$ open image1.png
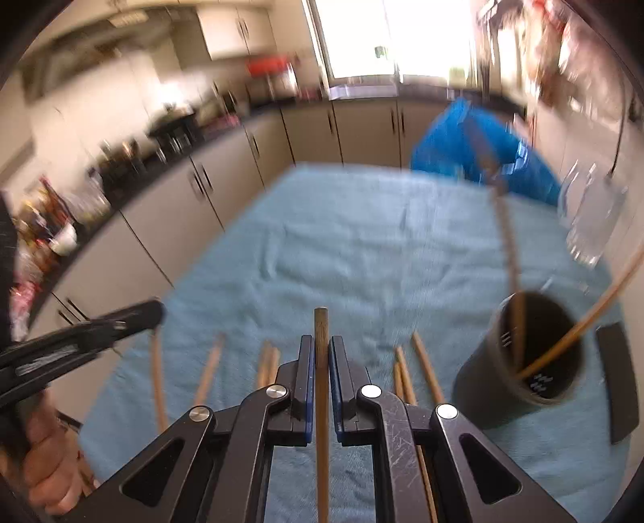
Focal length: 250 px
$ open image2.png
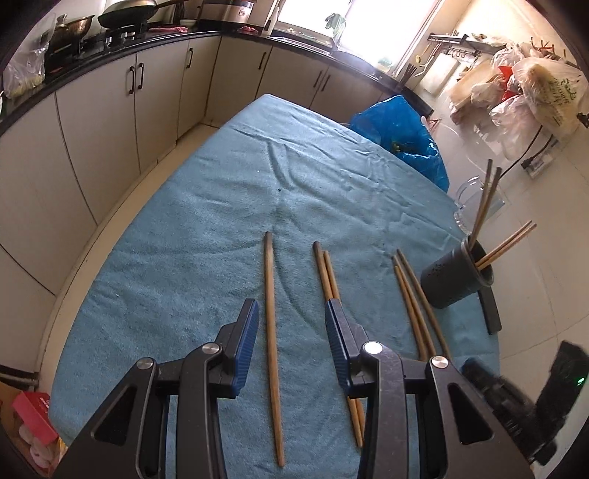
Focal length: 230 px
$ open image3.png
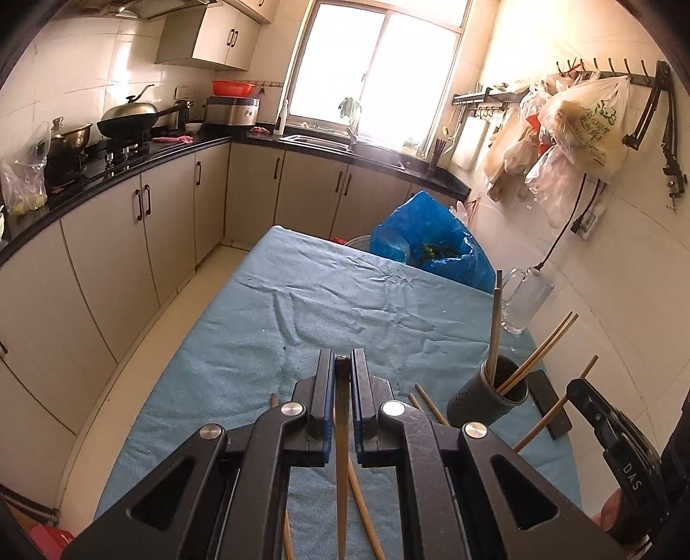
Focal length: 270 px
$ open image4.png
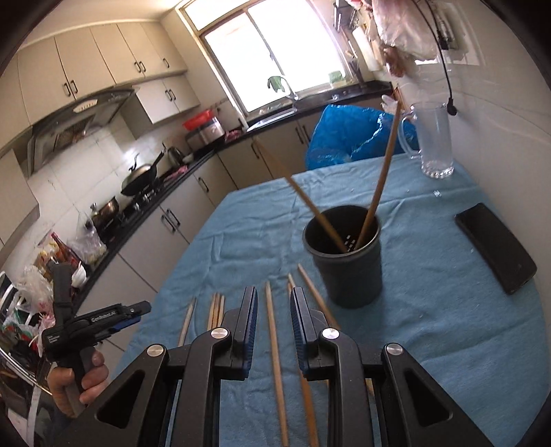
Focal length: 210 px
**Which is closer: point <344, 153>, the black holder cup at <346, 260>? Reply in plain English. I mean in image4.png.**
Of point <344, 153> and the black holder cup at <346, 260>, the shallower in depth is the black holder cup at <346, 260>.

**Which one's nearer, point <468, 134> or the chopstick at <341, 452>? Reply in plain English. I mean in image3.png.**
Comparing point <468, 134> and the chopstick at <341, 452>, the smaller distance from the camera belongs to the chopstick at <341, 452>.

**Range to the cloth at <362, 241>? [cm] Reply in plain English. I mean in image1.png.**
Looking through the camera, the cloth at <362, 241> is about 33.1 centimetres away.

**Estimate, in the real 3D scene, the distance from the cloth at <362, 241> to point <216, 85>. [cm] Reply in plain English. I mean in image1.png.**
Measured point to point, the cloth at <362, 241> and point <216, 85> are 188.2 centimetres apart.

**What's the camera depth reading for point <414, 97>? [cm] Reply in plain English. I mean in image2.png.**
The distance between the lens and point <414, 97> is 124.8 centimetres.

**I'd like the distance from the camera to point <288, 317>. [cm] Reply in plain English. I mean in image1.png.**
The camera sees point <288, 317> at a depth of 26.8 centimetres.

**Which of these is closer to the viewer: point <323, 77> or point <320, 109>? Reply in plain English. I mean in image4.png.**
Of point <323, 77> and point <320, 109>, the one in front from the camera's view is point <320, 109>.

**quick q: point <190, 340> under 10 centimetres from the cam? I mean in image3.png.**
No

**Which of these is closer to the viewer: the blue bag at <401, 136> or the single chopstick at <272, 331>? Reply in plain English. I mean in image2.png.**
Depth-wise, of the blue bag at <401, 136> and the single chopstick at <272, 331>, the nearer is the single chopstick.

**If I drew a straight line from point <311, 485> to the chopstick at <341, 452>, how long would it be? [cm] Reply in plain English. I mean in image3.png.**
The chopstick at <341, 452> lies at a distance from point <311, 485> of about 15.9 centimetres.

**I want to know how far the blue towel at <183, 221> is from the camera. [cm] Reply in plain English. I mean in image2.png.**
The distance between the lens and the blue towel at <183, 221> is 22.1 centimetres.

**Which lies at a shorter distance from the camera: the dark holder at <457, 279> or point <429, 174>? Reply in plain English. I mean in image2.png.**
For the dark holder at <457, 279> versus point <429, 174>, closer to the camera is the dark holder at <457, 279>.

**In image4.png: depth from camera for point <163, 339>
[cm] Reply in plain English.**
The distance between the lens and point <163, 339> is 31.7 centimetres.

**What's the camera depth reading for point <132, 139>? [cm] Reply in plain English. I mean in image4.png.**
The distance between the lens and point <132, 139> is 142.4 centimetres.

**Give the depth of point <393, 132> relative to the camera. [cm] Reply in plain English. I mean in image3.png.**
Point <393, 132> lies at roughly 174.8 centimetres from the camera.

